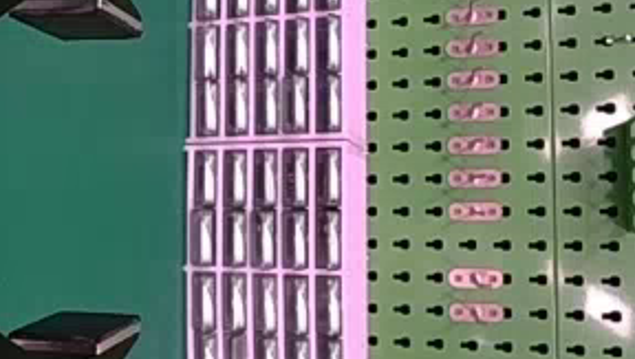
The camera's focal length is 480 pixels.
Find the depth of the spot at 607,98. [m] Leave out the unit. 0.653
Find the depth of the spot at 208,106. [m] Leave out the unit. 0.646
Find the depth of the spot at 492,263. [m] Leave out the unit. 0.685
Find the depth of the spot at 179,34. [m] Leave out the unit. 0.650
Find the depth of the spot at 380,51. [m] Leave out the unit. 0.745
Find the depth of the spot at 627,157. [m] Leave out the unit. 0.628
